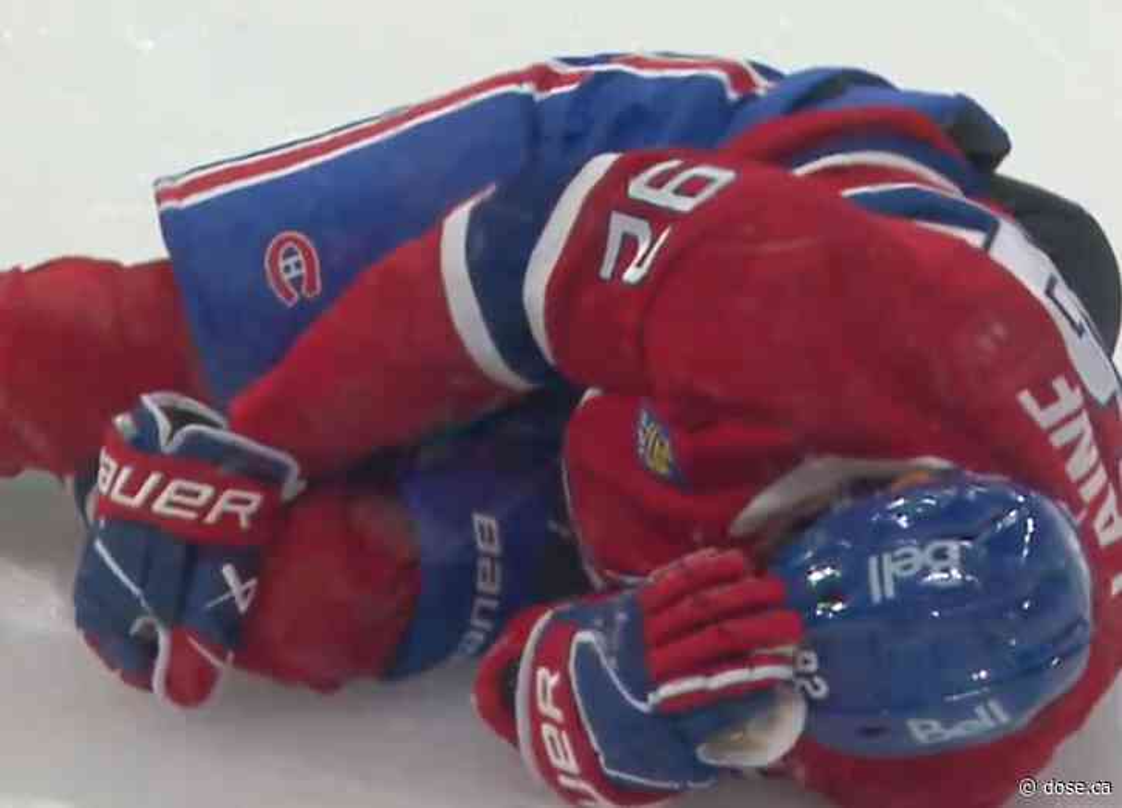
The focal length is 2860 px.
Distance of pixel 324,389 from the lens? 2.77 m
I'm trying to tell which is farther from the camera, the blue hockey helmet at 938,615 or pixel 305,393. pixel 305,393
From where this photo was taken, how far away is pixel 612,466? 2.69 m
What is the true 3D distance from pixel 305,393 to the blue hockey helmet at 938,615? 0.70 m
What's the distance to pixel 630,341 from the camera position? 2.56 m
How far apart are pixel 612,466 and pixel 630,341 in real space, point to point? 0.18 m
